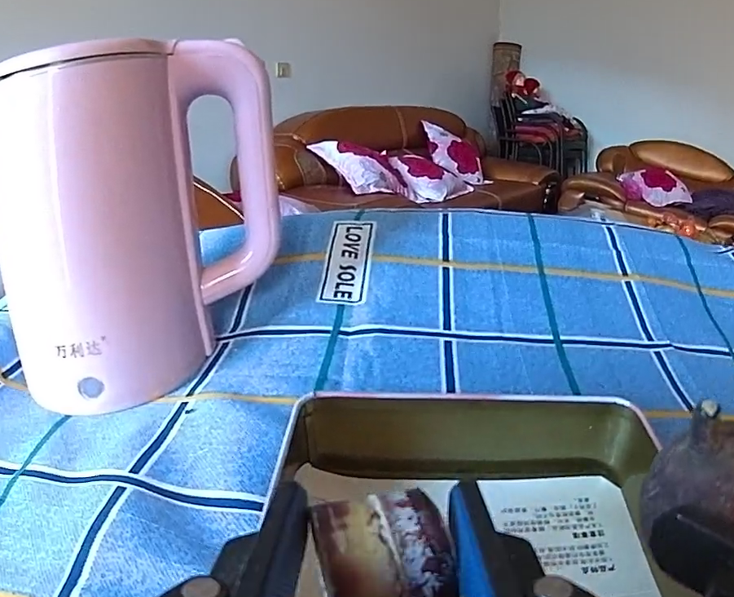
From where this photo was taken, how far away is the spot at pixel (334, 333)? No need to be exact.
34cm from the camera.
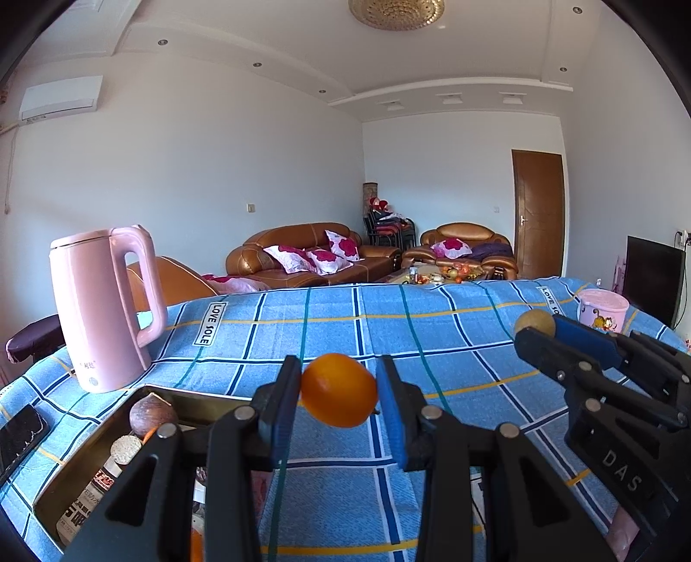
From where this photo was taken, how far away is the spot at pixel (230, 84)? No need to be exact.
201cm from the camera.
